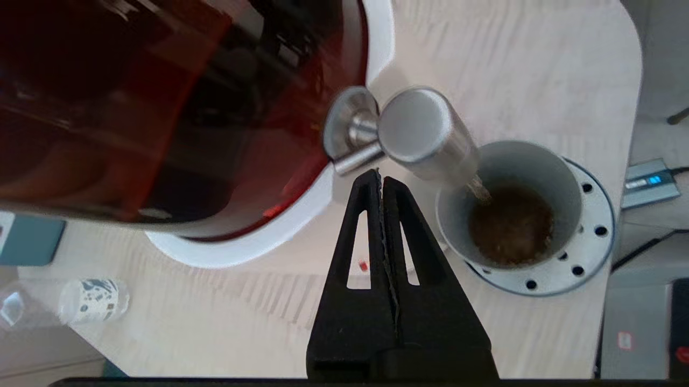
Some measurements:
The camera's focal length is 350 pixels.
Between pixel (100,293) and pixel (20,353), the one more in the foreground is pixel (100,293).
Pixel (587,321) sits 29.2 cm from the camera.
The z-distance from the camera to pixel (645,137) is 89.2 cm.
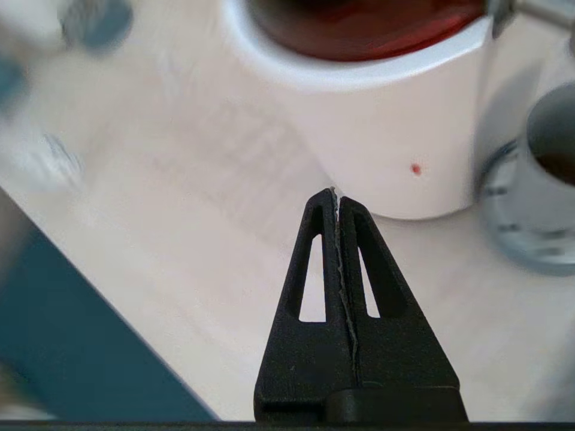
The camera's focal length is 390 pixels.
Between pixel (219,90) and pixel (119,45), the one more in the foreground is pixel (219,90).
Pixel (40,45) sits 76.0 cm from the camera.
The z-distance from the camera to pixel (200,161) is 54.0 cm.
